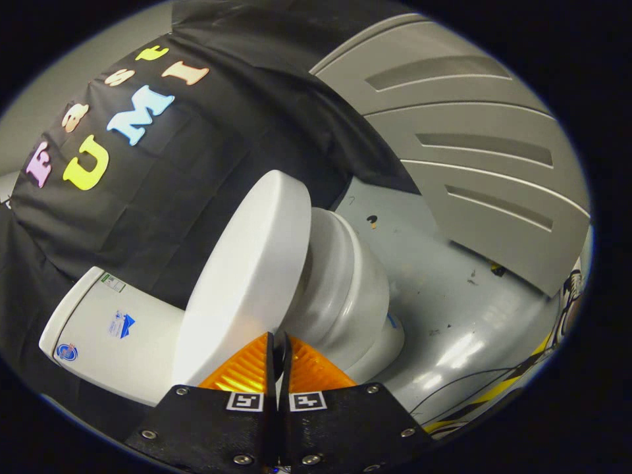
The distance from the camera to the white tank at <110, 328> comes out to 23.8 centimeters.
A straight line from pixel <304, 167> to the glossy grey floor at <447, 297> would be 89.2 centimeters long.
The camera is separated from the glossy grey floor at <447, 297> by 43.3 centimeters.
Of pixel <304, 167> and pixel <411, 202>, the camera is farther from pixel <304, 167>.
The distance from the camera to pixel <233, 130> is 85.9 centimeters.
